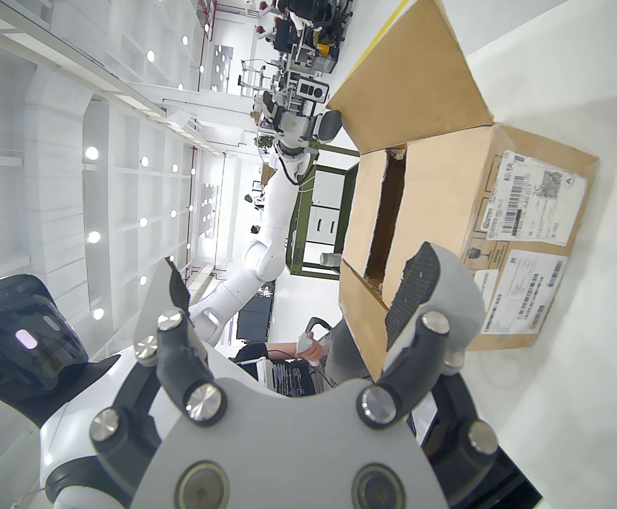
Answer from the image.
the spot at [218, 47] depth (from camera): 6.131 meters
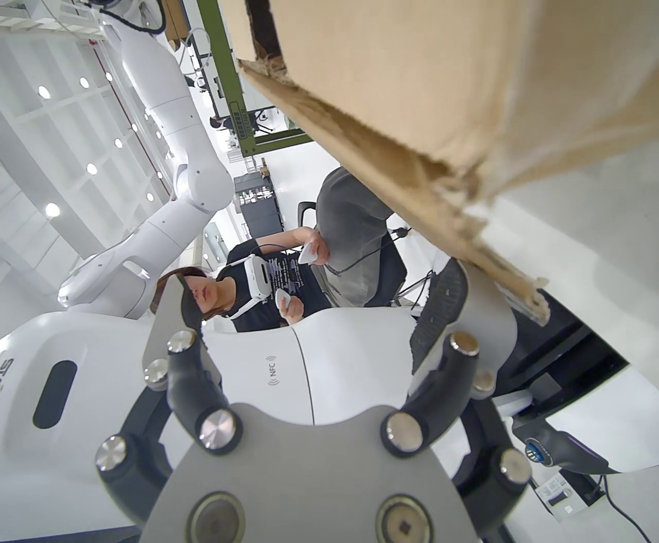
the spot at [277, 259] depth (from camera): 0.918 meters
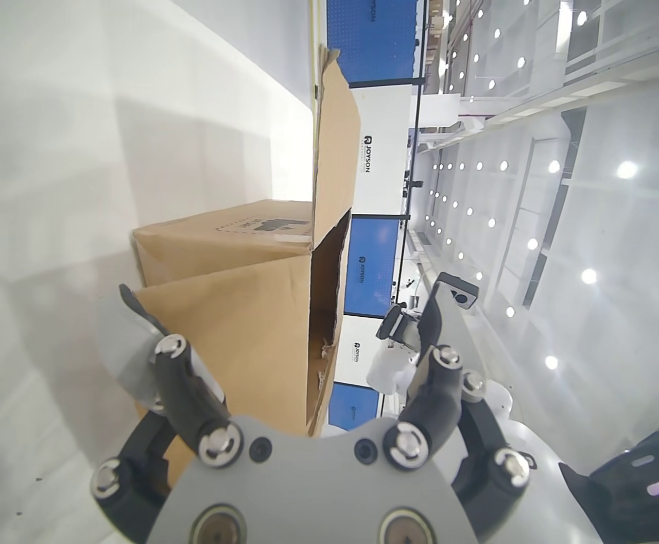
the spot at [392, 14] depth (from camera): 2.218 meters
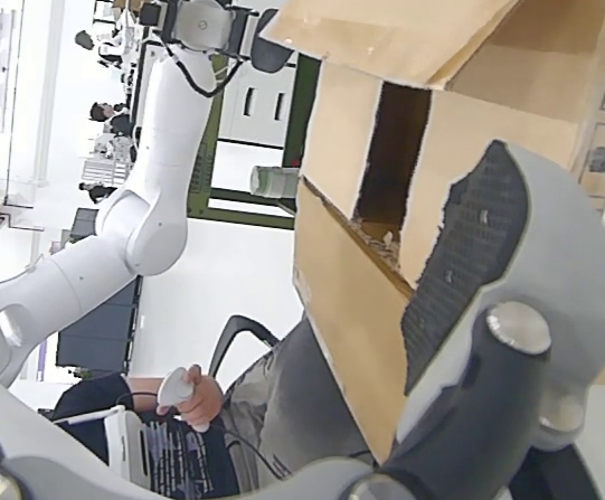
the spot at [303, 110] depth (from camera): 1.491 meters
